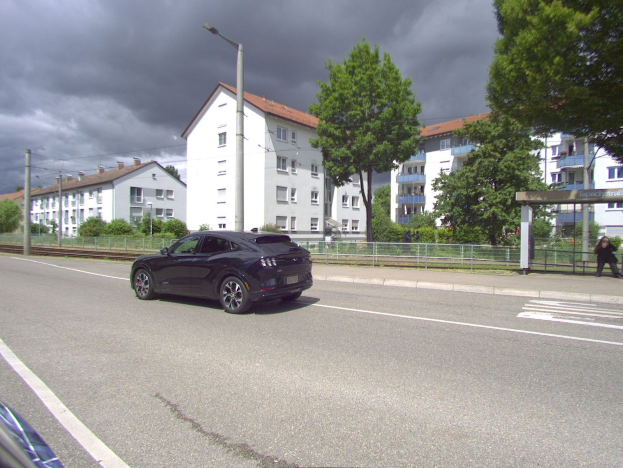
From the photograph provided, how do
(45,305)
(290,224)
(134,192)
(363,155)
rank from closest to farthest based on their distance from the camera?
(45,305), (363,155), (290,224), (134,192)

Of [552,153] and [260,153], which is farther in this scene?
[552,153]

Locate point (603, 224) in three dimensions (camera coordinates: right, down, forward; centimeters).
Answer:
(2770, -86, 3575)

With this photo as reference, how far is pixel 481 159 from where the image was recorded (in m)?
26.5

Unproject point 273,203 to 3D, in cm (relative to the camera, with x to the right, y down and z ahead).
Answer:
(-343, -272, 3551)

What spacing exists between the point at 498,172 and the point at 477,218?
5.10m

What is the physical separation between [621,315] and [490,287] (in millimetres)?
2937

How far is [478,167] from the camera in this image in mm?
23469

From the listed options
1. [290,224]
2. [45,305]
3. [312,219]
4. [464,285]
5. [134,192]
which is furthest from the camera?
[134,192]

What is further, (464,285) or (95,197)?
(95,197)

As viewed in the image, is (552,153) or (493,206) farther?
(552,153)

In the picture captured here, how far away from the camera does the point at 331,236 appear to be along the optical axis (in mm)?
42972

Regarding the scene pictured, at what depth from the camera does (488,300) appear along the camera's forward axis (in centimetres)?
854

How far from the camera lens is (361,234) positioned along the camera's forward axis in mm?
46141

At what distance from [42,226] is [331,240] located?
53.6 m

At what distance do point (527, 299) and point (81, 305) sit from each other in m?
9.94

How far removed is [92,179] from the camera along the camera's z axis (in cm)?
6721

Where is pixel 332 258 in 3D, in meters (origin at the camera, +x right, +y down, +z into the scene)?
(0.41, 0.45, 7.39)

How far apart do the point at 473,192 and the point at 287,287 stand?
66.9ft

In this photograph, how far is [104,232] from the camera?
41.9 m

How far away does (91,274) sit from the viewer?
49.6 feet

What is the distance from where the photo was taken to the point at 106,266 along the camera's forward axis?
18099mm

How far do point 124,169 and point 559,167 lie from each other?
200 ft
